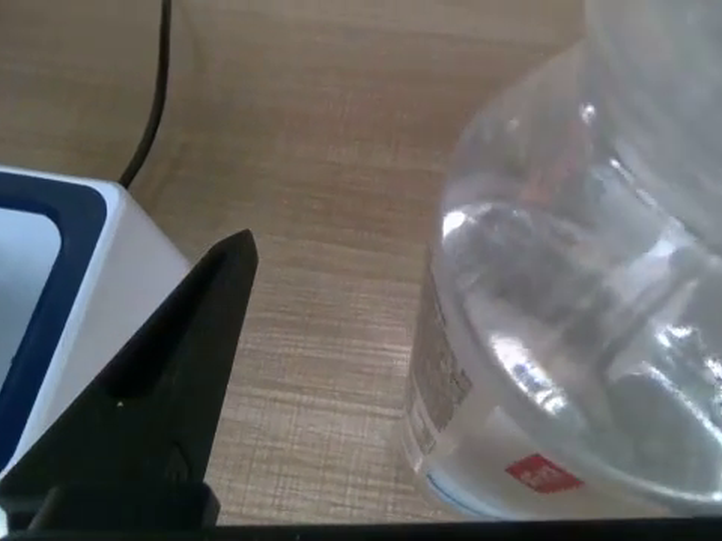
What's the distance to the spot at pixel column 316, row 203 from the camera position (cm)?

Roughly 25.9 centimeters from the viewpoint.

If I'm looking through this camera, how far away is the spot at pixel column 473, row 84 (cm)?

Approximately 28.9 centimeters.

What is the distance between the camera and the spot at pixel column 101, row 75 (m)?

About 0.294 meters.

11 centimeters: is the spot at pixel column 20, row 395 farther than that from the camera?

Yes

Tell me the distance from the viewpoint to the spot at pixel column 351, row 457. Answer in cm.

It's about 20.2 centimeters away.

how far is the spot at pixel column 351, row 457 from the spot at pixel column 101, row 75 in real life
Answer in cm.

I get 25.6 centimeters.

